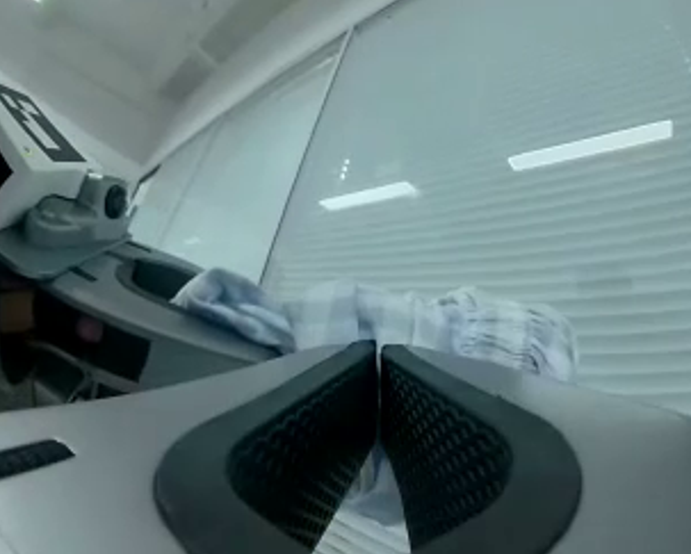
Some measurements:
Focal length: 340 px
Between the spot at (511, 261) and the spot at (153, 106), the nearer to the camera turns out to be the spot at (511, 261).
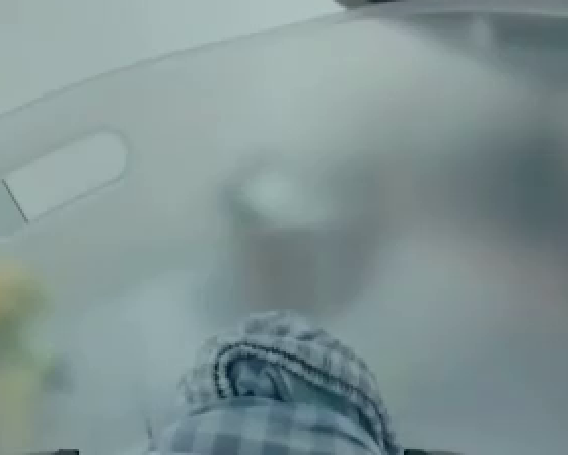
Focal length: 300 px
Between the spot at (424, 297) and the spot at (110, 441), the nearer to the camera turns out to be the spot at (110, 441).
